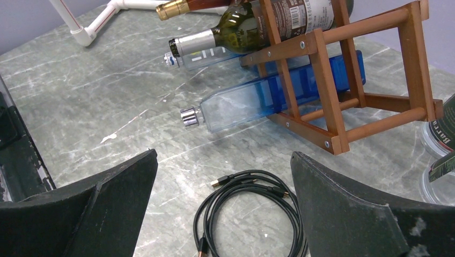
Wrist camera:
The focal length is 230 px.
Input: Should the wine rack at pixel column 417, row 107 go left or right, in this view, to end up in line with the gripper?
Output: left
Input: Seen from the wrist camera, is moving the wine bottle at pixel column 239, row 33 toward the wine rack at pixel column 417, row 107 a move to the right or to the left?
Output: right
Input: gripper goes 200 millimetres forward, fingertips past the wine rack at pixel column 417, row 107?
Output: yes
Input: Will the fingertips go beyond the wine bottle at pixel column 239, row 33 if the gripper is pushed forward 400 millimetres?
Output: yes
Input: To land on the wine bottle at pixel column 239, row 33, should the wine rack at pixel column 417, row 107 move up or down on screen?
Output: up
